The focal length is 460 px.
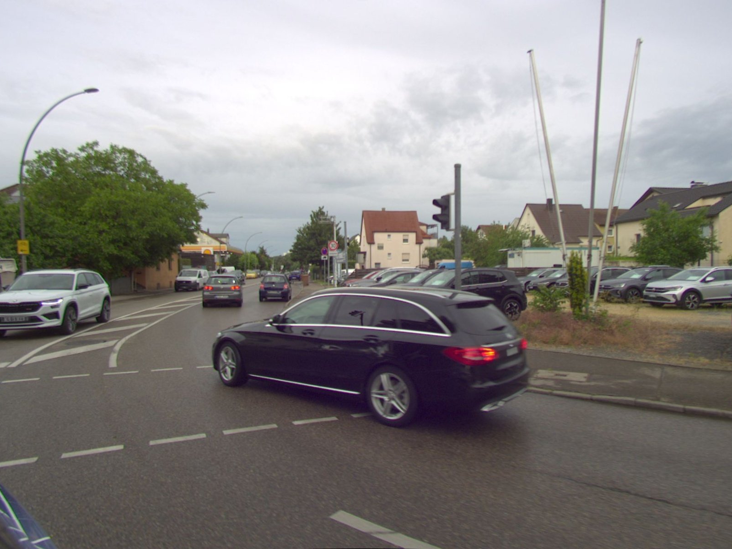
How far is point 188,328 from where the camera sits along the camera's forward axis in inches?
532

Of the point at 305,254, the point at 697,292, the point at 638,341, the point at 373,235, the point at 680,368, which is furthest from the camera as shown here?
the point at 373,235

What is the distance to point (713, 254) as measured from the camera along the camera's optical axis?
35325mm

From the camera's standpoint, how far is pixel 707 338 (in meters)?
9.77

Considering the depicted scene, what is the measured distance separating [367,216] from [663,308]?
5819 centimetres

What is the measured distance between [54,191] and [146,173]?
599cm

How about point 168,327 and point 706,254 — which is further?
point 706,254

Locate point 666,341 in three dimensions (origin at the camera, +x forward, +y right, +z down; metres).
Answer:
(9.31, 6.13, 1.32)

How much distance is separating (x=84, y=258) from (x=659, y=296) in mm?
34262

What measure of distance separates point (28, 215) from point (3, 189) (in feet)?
59.1

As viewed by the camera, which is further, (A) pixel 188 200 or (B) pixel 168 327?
(A) pixel 188 200

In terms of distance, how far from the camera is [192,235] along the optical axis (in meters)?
35.8

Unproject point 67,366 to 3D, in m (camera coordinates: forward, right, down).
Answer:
(7.92, -5.17, 1.55)

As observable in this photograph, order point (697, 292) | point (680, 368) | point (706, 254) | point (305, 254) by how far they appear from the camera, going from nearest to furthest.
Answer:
1. point (680, 368)
2. point (697, 292)
3. point (706, 254)
4. point (305, 254)

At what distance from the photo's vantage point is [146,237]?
28.8 meters

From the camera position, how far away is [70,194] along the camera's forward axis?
109ft

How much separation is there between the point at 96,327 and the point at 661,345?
14412mm

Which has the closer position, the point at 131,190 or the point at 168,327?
the point at 168,327

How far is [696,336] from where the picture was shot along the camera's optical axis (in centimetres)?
1023

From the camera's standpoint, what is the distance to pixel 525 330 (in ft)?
13.8

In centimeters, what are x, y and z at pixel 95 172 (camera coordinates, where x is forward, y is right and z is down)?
(3290, -1949, -718)

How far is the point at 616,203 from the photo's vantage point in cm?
1104

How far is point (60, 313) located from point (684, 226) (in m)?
35.3
